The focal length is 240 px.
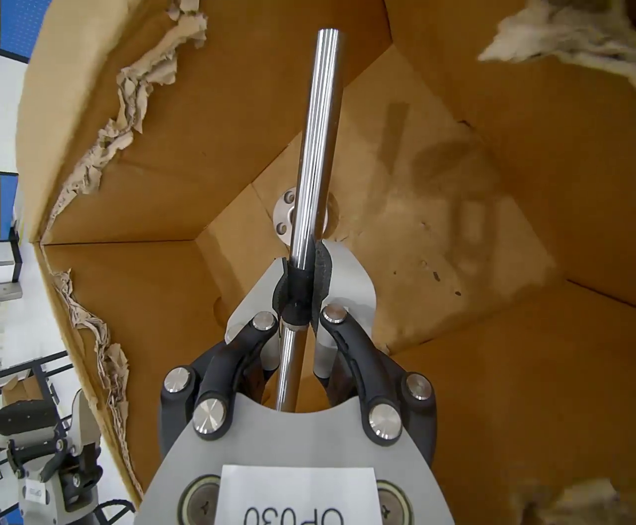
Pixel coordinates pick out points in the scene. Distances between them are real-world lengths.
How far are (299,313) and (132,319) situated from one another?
175 millimetres

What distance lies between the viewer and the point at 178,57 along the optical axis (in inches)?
4.87

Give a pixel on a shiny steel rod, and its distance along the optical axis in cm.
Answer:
(319, 138), 10.8 cm

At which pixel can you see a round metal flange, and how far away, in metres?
(284, 216), 0.226 metres

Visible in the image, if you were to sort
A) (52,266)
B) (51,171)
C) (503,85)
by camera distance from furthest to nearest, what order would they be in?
(52,266)
(51,171)
(503,85)

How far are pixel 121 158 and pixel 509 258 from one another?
0.280m

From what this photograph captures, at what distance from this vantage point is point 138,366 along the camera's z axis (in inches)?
7.56

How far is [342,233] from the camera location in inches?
8.64

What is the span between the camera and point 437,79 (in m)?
0.157

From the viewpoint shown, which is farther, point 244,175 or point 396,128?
point 244,175

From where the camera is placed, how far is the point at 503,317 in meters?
0.152

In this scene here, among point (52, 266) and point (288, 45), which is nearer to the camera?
point (288, 45)

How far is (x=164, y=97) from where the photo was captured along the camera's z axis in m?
0.139

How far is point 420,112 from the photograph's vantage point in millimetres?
181

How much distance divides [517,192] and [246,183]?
23.9 centimetres

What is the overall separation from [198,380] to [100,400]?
0.165 meters

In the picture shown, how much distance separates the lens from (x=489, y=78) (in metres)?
0.110

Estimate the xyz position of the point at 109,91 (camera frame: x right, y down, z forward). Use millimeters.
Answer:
(-105, -85, 120)

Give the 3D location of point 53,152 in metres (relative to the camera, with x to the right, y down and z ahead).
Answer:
(-0.155, -0.060, 0.136)
